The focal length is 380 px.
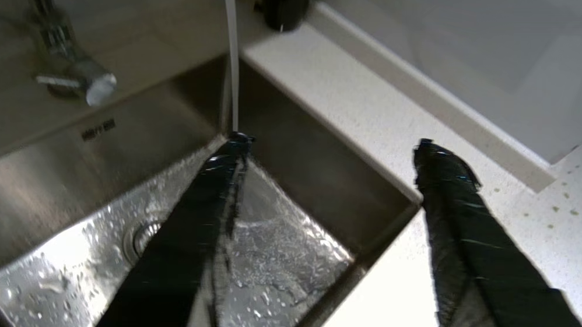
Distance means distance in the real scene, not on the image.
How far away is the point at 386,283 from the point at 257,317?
0.247m

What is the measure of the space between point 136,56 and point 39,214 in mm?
269

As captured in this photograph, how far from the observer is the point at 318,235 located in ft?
2.295

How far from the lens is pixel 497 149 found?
59.5cm

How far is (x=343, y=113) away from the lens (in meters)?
0.596

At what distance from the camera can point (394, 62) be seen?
2.105 ft

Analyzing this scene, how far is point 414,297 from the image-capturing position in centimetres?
43.6

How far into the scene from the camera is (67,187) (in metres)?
0.547

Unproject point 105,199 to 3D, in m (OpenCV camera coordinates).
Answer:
(-0.308, 0.061, 0.627)

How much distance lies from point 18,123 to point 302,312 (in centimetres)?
48.4

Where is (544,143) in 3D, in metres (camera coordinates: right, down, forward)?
(0.375, -0.029, 0.558)

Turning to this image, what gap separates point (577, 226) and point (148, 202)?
68.9cm

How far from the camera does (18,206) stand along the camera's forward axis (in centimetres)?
49.8

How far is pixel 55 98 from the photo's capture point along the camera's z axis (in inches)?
19.76

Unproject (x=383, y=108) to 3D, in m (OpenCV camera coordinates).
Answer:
(0.151, -0.089, 0.624)

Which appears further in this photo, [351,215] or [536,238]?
[351,215]

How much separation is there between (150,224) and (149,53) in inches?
10.91

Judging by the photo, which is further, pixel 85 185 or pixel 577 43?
pixel 85 185

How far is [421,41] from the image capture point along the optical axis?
604mm

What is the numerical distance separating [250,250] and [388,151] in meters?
0.287
